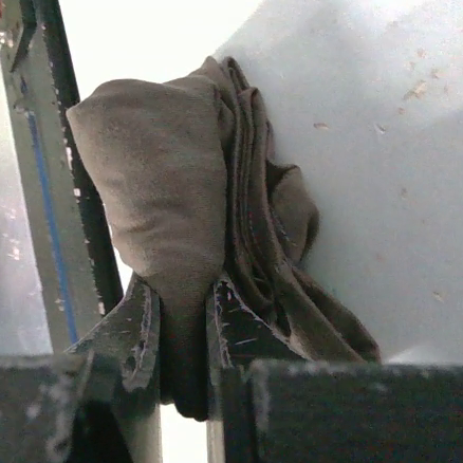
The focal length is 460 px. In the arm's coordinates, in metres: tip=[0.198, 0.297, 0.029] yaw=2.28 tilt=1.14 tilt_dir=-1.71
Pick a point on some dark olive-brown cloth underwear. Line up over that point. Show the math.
Dark olive-brown cloth underwear: pixel (209, 208)
Going straight down, the gripper lands at: (242, 264)
Error right in the image ~ 0.021 m (measured parallel to the ground, though from here the point appears left of the landing spot)
Error up in the image ~ 0.024 m
Image right, in the arm's axes = (cos(yaw), sin(yaw)) = (cos(2.28), sin(2.28)) = (-0.651, 0.759)
Image up, in the arm's axes = (-sin(yaw), cos(yaw)) = (-0.759, -0.651)
Move = error right * image right + error up * image up = 0.021 * (-0.651, 0.759) + 0.024 * (-0.759, -0.651) = (-0.032, 0.000) m
Target = tip + move = (0.198, 0.297) + (-0.032, 0.000) = (0.166, 0.297) m
Distance to move = sqrt((-0.032)**2 + 0.000**2) = 0.032 m
Lined up before moving (within 0.02 m)? 0.032 >= 0.02, so no
